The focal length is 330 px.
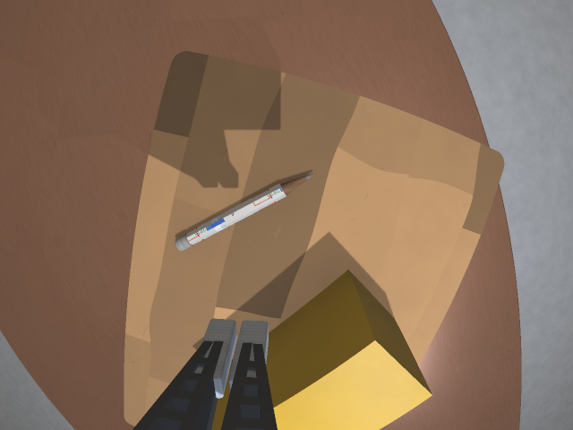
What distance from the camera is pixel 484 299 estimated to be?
9.49 inches

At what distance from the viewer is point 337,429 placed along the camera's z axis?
16.5cm

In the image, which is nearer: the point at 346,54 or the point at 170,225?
the point at 346,54

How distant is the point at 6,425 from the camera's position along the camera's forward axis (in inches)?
51.47

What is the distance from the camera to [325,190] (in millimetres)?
222

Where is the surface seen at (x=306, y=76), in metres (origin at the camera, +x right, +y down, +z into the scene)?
(0.013, -0.090, 0.205)

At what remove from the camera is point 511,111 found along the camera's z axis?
2.758ft

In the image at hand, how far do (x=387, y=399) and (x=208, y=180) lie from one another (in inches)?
6.99

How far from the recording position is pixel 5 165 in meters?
0.222

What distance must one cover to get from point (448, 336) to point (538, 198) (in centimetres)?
97.9

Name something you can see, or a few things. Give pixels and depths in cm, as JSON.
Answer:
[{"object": "block", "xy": [339, 365], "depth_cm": 15.3}, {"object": "pencil", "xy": [238, 212], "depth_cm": 21.8}]

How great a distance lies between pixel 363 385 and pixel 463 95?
0.200 metres

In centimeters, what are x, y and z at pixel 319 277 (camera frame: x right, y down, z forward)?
(2.4, 4.5, 23.8)

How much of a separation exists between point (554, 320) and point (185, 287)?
1.463 metres

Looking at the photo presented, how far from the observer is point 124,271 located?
9.50 inches

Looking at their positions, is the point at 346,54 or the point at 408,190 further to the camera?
the point at 408,190

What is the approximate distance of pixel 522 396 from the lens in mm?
1115
